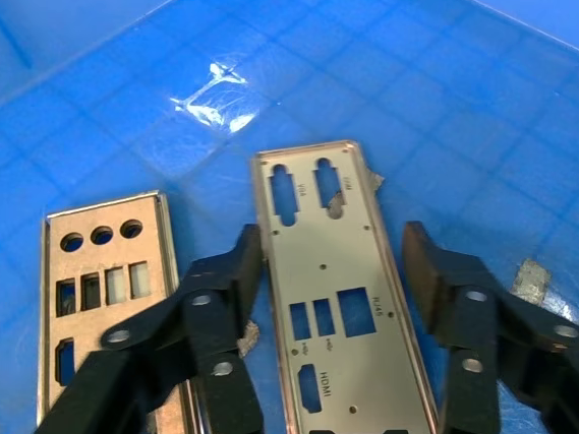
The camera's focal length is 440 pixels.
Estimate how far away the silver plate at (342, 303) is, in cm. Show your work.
Physical span ~ 4.7 cm
Opposite edges: (274, 304), (400, 287)
Apparent span = sqrt((400 - 274)**2 + (304 - 287)**2) = 127 px
Distance from the camera = focal length * physical span / apparent span = 440 * 4.7 / 127 = 16.3 cm
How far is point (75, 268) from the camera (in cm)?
16.1
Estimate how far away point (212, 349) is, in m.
0.10
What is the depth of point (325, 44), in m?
0.23
